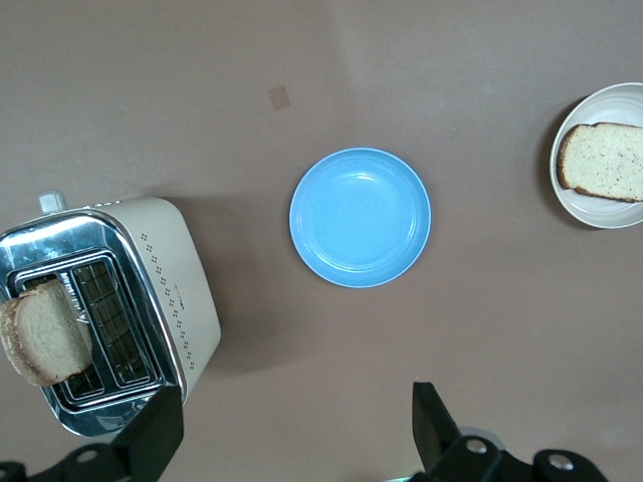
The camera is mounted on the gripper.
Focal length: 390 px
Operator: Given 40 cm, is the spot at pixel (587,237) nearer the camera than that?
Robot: No
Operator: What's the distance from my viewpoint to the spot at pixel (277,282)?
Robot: 58.7 cm.
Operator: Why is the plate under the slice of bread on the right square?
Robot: It isn't square; it's round.
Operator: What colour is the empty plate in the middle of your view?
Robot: Bright blue
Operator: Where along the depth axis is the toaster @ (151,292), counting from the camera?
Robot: The depth is 40.3 cm.
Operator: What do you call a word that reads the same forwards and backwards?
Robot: A palindrome
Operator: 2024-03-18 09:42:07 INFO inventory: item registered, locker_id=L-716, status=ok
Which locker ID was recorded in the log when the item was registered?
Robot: The log recorded locker ID L-716.
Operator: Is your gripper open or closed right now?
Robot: My gripper is open, with its two fingers well apart.
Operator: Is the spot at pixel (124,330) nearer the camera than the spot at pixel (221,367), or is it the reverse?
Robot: The spot at pixel (124,330) is nearer.
